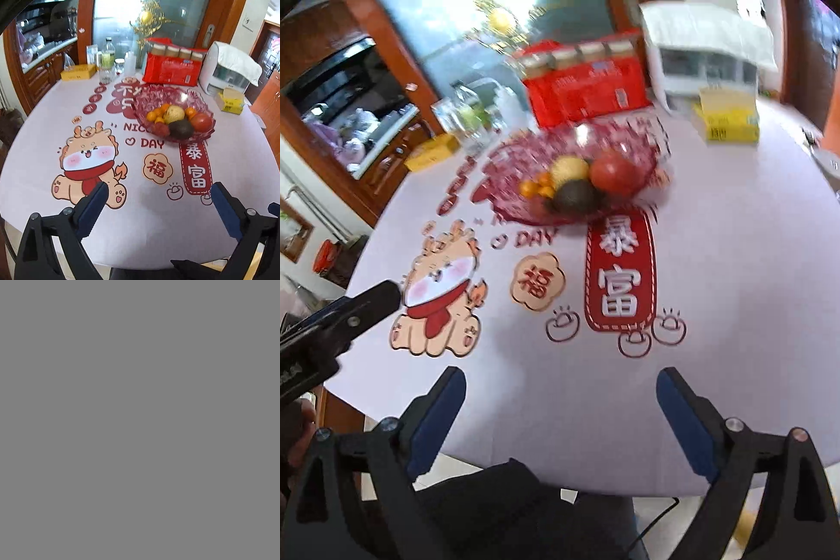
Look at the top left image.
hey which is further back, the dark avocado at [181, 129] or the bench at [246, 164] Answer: the bench
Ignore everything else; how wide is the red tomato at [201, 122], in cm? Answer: 6.2 centimetres
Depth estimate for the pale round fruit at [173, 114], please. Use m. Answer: 0.394 metres
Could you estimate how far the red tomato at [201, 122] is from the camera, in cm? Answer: 36.4 centimetres
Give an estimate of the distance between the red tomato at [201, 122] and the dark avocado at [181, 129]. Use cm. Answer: 6.6 centimetres
